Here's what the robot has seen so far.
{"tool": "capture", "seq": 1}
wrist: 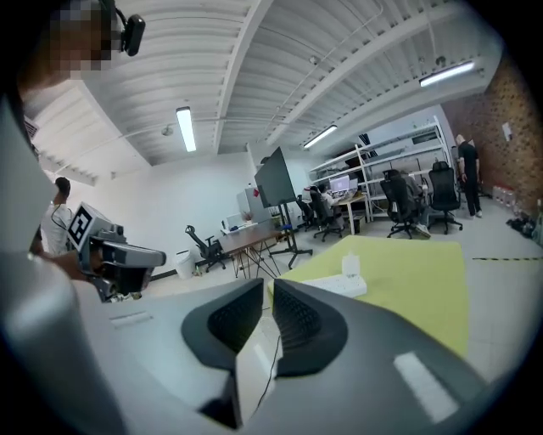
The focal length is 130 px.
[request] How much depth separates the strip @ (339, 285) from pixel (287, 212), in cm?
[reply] 177
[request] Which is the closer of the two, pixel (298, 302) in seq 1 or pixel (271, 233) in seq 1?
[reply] pixel (298, 302) in seq 1
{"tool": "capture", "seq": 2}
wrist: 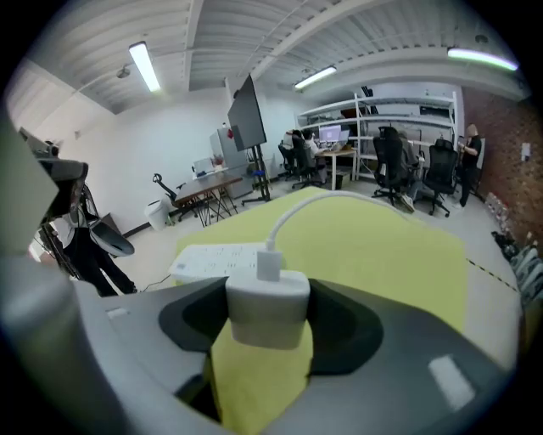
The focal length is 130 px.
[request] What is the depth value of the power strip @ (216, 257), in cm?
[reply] 22
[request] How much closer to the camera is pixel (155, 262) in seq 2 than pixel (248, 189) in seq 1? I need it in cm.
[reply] 143
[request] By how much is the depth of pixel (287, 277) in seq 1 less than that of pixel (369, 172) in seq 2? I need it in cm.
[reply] 203
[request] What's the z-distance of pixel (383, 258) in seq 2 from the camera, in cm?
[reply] 19
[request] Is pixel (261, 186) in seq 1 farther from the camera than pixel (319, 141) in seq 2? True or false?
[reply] false
